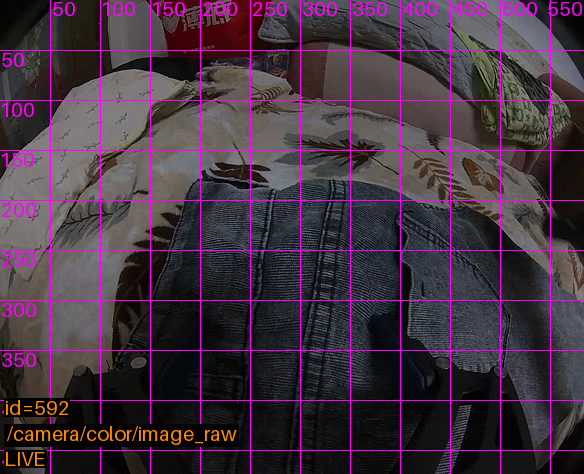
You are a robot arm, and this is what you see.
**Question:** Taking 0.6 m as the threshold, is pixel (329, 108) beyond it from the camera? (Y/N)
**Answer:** N

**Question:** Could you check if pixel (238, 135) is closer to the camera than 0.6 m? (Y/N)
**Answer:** Y

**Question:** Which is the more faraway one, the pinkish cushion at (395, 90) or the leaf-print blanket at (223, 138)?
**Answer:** the pinkish cushion

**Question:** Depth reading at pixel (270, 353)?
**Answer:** 0.086 m

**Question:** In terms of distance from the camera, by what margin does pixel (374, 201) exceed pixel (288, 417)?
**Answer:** 0.080 m

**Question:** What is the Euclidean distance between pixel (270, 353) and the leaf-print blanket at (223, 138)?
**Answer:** 0.219 m

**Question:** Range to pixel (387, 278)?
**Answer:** 0.112 m

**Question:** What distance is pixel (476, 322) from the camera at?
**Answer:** 0.110 m

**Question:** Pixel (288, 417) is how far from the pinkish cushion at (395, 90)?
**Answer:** 0.628 m

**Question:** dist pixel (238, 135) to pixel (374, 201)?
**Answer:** 0.188 m

